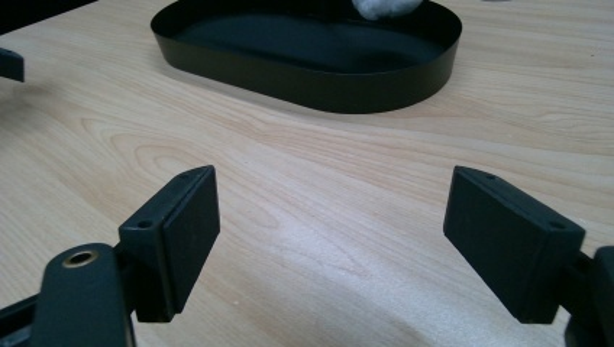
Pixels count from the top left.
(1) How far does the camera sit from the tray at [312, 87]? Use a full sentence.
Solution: Measured from the camera, the tray at [312, 87] is 21.5 centimeters away.
